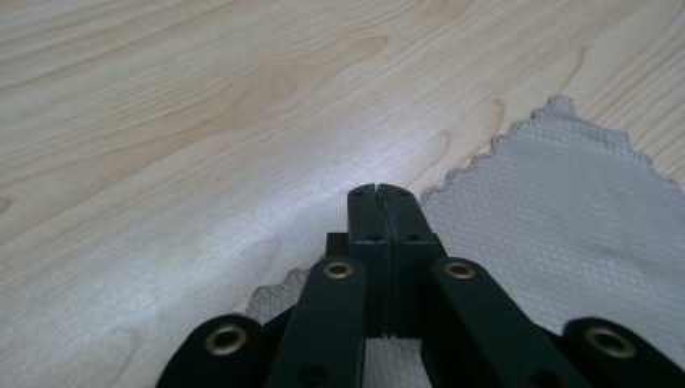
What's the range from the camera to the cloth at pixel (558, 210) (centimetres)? 13.9
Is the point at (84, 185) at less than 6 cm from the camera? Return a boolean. false
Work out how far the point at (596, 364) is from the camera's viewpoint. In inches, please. 2.1
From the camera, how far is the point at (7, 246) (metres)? 0.113
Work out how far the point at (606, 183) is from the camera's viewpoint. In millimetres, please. 147
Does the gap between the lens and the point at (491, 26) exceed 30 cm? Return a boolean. false
